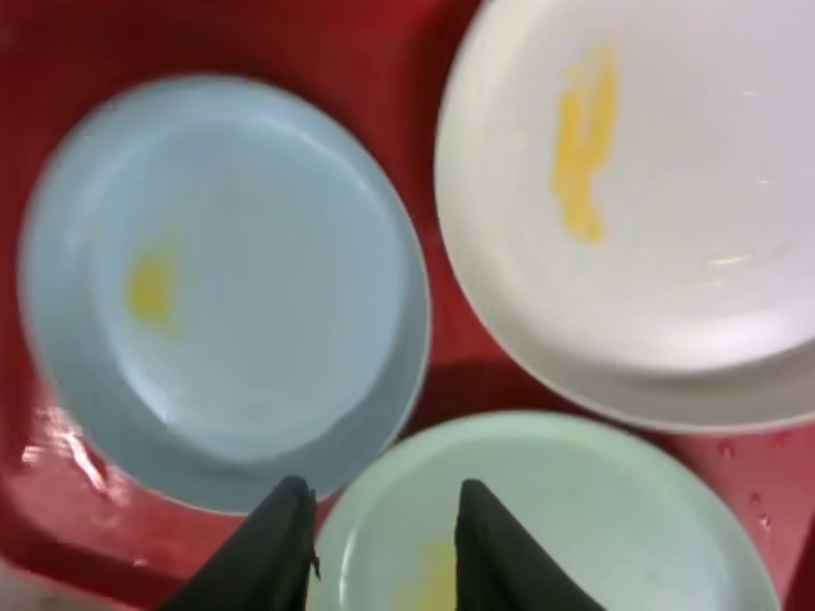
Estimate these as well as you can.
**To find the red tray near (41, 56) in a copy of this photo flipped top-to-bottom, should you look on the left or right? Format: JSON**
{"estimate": "left"}

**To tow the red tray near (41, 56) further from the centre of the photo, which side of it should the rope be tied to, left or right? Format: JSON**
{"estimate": "left"}

